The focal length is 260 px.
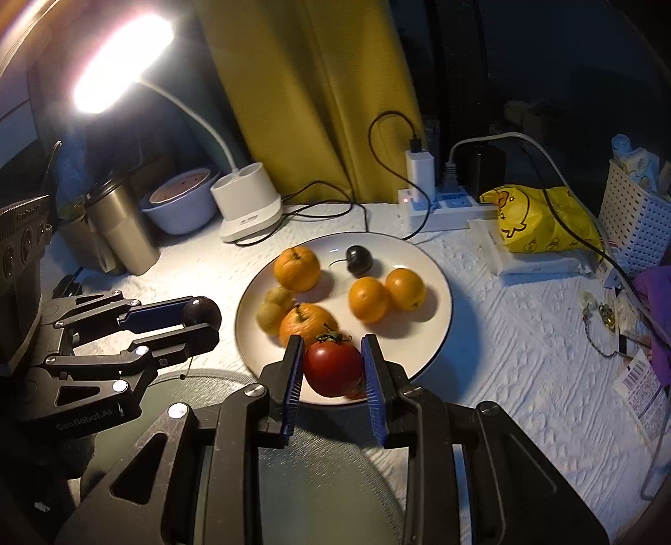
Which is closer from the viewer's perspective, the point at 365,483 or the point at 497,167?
the point at 365,483

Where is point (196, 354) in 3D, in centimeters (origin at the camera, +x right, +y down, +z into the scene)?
(-7.9, 4.6, 13.0)

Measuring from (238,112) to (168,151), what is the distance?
0.749 ft

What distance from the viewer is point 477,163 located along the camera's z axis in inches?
9.51

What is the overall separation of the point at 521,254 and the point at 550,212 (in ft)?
0.174

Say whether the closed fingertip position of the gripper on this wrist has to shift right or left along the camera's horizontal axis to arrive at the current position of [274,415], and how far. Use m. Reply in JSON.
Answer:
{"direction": "left", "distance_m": 0.019}

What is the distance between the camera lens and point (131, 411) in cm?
7.5

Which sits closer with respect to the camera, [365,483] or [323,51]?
[365,483]

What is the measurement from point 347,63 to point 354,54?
1.5 cm

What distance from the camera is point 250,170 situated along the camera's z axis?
368 mm

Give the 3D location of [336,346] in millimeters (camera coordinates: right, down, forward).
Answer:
(2, 31, 109)

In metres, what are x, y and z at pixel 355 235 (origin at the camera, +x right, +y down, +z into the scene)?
(0.024, -0.039, 0.261)

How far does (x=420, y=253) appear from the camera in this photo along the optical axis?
22.5 cm

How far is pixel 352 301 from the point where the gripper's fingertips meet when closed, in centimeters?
7.2

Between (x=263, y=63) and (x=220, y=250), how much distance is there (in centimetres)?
26.1

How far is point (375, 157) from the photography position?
300 mm

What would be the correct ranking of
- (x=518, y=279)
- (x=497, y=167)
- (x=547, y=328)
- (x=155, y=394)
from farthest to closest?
(x=497, y=167) → (x=518, y=279) → (x=155, y=394) → (x=547, y=328)

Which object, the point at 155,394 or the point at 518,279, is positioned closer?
the point at 155,394

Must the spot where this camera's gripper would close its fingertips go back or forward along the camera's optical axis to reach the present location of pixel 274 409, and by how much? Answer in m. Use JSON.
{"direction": "back", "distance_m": 0.057}

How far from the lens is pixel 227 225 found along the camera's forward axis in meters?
0.369

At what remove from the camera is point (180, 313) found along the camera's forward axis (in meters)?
0.151

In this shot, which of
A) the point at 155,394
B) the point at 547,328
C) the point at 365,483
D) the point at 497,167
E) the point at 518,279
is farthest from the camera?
the point at 497,167

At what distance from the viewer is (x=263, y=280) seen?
9.62 inches

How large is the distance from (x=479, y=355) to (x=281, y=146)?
352 mm

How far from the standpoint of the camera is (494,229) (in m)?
0.240

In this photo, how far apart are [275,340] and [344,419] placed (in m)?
0.089

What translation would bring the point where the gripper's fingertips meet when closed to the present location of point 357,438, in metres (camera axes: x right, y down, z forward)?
(0.015, 0.072, 0.016)
